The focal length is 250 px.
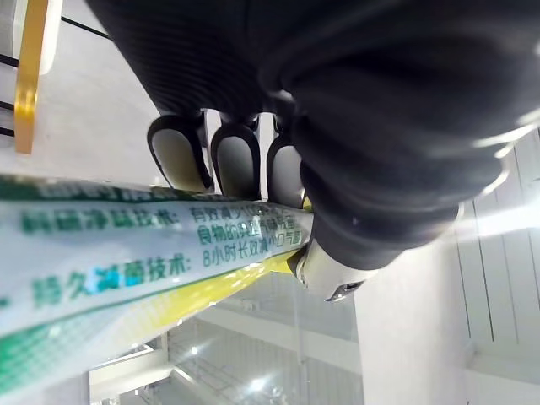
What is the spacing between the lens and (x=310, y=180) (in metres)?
0.079

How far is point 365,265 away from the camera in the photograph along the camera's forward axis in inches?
3.79

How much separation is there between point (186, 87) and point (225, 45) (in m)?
0.022

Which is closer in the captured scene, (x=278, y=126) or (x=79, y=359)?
(x=79, y=359)

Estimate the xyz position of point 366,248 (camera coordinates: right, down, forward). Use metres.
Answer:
(0.029, 0.012, 0.084)

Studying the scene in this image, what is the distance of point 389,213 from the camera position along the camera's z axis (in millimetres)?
72

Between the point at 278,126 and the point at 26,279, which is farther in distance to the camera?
the point at 278,126

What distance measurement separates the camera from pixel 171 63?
0.231ft

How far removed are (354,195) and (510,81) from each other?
3.7 centimetres

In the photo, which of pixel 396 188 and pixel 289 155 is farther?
pixel 289 155

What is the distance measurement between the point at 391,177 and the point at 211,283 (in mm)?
55

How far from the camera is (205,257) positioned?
0.067 metres

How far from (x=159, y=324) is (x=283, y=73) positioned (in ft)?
0.221

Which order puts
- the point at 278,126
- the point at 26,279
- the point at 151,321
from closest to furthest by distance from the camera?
the point at 26,279 < the point at 151,321 < the point at 278,126

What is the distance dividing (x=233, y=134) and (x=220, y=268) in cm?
5.0

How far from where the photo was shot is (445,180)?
64 millimetres

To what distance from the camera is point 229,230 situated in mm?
75

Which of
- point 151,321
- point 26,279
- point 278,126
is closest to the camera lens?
point 26,279

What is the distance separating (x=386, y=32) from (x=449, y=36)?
11 mm

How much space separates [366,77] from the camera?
5.1 cm

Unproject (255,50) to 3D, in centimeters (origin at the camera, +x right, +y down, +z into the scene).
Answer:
(-0.6, -3.9, 6.1)

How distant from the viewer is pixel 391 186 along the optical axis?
0.066 m

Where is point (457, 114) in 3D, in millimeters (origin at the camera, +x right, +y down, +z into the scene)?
(35, -19, 50)
